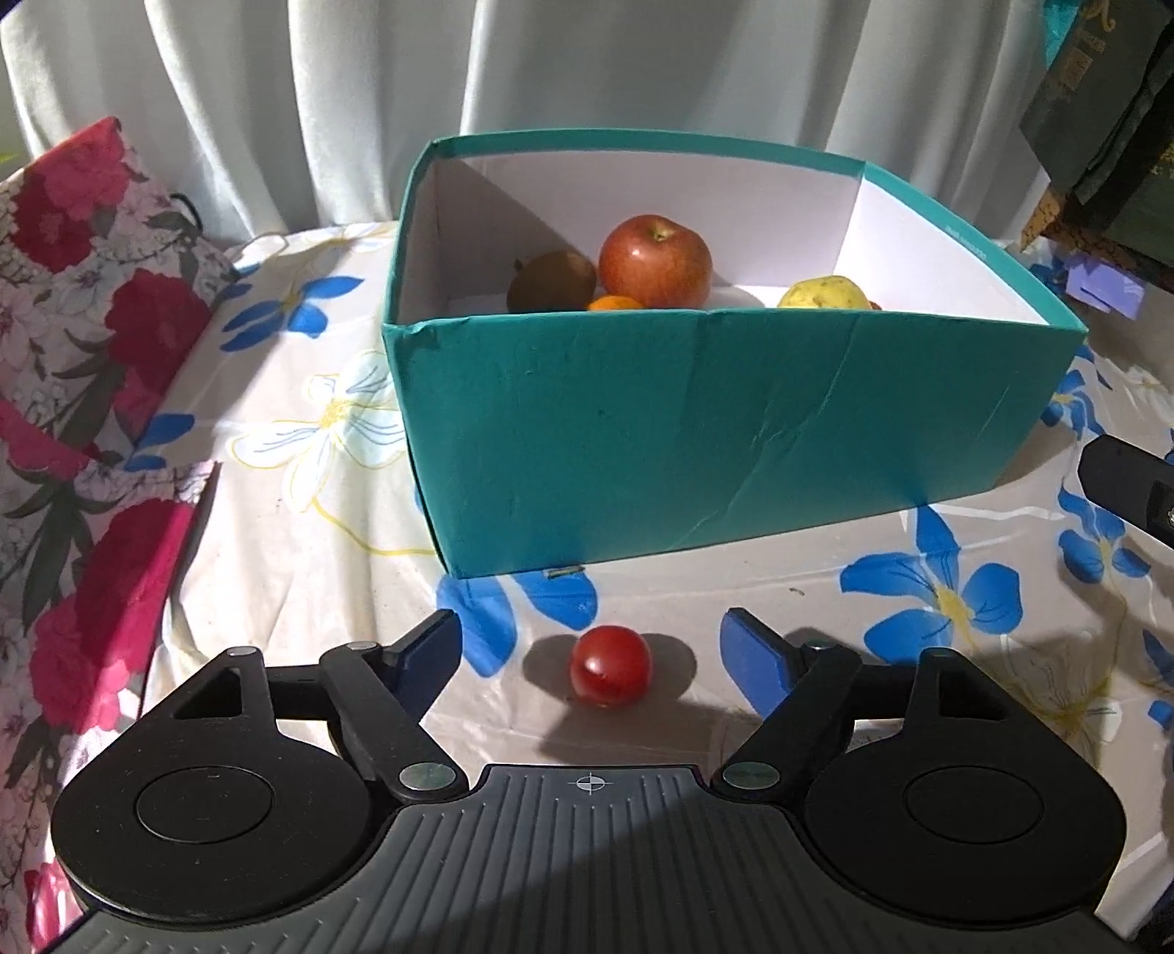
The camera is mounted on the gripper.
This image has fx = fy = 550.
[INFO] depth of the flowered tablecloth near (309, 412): 10 inches
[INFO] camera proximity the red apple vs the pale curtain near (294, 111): the red apple
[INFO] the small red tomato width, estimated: 1 inch
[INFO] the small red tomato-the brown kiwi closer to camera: the small red tomato
